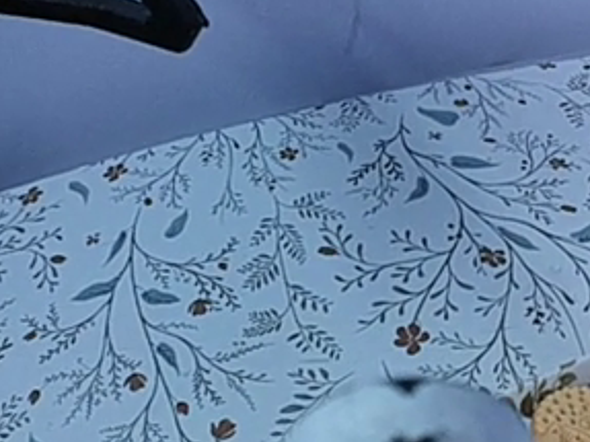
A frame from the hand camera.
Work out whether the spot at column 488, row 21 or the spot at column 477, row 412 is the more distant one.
spot at column 488, row 21

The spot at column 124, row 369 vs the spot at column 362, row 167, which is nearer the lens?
spot at column 124, row 369

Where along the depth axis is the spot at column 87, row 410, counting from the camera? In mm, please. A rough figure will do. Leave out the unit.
334

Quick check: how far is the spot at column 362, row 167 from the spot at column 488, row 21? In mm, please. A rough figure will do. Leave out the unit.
241

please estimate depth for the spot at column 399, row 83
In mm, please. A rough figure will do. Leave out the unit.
618

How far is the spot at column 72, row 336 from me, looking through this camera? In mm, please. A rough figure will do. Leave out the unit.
373

